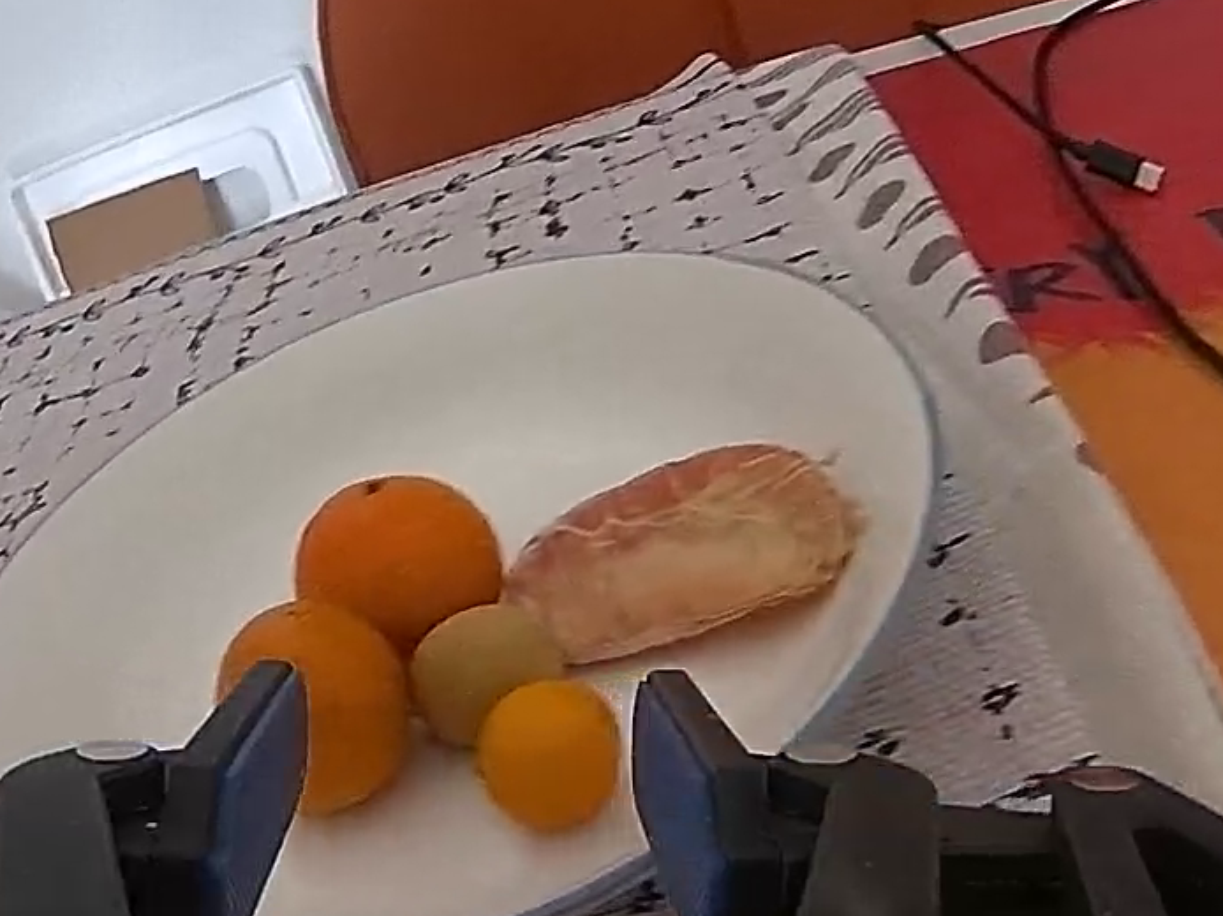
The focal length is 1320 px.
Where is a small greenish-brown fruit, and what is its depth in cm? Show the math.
Location: (481, 673)
Endpoints: (417, 711), (540, 625)
Apparent size = sqrt((540 - 417)^2 + (711 - 625)^2) = 150 px
True size: about 2.7 cm
Depth = focal length * true size / apparent size = 1320 * 2.7 / 150 = 23.8 cm
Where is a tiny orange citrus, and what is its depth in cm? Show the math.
Location: (548, 754)
Endpoints: (547, 680), (547, 835)
Apparent size = 835 - 680 = 155 px
True size: about 2.6 cm
Depth = focal length * true size / apparent size = 1320 * 2.6 / 155 = 22.1 cm
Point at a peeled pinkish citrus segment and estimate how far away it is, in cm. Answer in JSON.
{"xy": [691, 545], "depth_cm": 23.9}
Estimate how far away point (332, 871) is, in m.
0.224
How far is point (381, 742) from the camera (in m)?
0.226
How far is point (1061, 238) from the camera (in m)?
0.337
